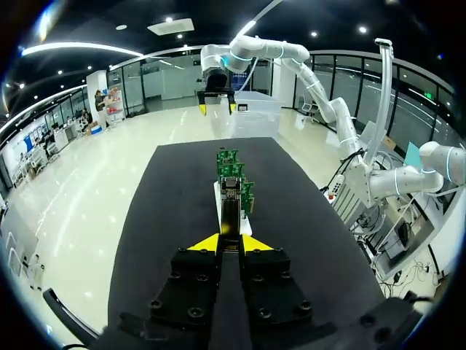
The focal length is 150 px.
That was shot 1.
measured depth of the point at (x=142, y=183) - 1.7 ft
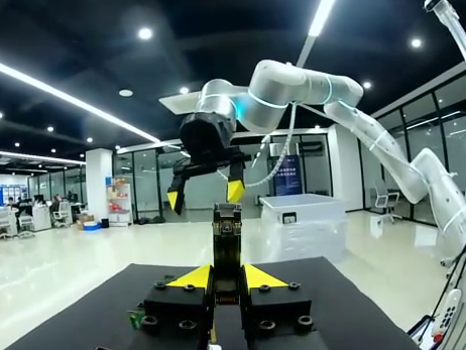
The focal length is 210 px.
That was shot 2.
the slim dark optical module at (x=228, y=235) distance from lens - 0.3 ft
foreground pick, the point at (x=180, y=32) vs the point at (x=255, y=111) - The point at (x=255, y=111)
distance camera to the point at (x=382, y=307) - 3.7 ft
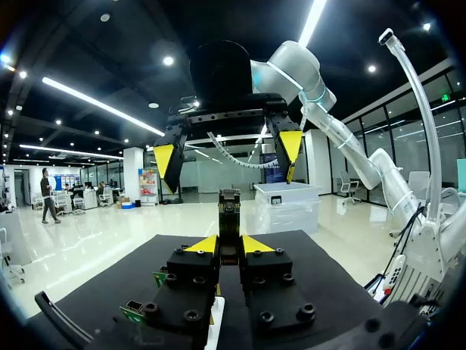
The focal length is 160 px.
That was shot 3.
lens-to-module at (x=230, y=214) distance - 0.3 ft
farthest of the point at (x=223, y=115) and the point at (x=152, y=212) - The point at (x=152, y=212)
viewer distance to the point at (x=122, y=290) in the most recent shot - 0.8 ft
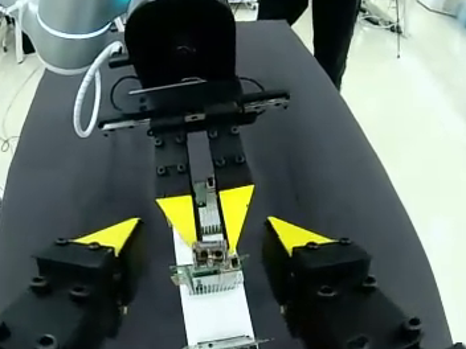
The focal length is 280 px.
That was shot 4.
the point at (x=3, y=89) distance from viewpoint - 5.2 ft
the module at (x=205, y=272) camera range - 0.8 ft
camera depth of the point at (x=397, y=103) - 5.6 ft
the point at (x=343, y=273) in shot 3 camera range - 0.9 ft
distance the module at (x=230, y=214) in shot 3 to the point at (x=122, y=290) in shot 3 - 1.3 ft
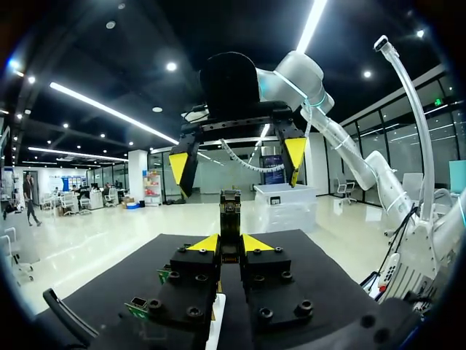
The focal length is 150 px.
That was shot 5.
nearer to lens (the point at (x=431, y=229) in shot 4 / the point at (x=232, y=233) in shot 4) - The point at (x=232, y=233) in shot 4
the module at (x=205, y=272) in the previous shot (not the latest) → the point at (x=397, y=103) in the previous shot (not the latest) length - 6.5 ft
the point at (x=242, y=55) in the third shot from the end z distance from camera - 0.4 ft
